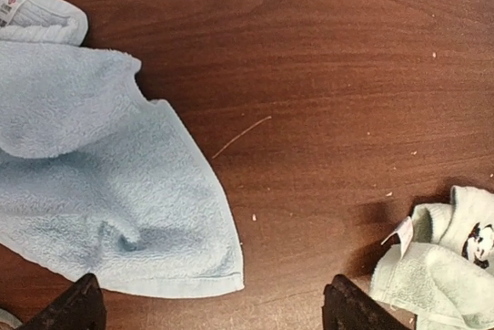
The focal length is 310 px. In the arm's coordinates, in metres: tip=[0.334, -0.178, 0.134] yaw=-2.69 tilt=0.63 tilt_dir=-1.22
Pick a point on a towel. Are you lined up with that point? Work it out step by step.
Towel: at (42, 142)
Going straight down, the gripper lands at: (202, 244)
Offset right in the picture ≈ -0.109 m
Offset up in the picture ≈ 0.065 m
Picture right, in the arm's axes = (cos(yaw), sin(yaw)) = (cos(-2.69), sin(-2.69)) = (-0.900, -0.436)
Picture up, in the arm's axes = (-sin(yaw), cos(yaw)) = (0.436, -0.900)
Move = offset right × picture right + offset up × picture up = -0.109 × (-0.900, -0.436) + 0.065 × (0.436, -0.900) = (0.126, -0.011) m
Target = tip + move = (0.334, -0.178) + (0.126, -0.011) = (0.460, -0.189) m
Distance to move = √(0.126² + (-0.011)²) = 0.126 m
Lined up (within 0.02 m)? 0.126 ≥ 0.02, so no
